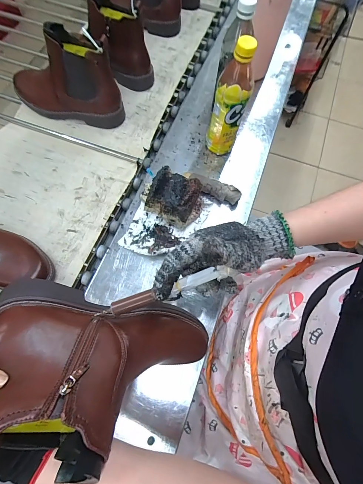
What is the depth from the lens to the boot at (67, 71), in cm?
55.8
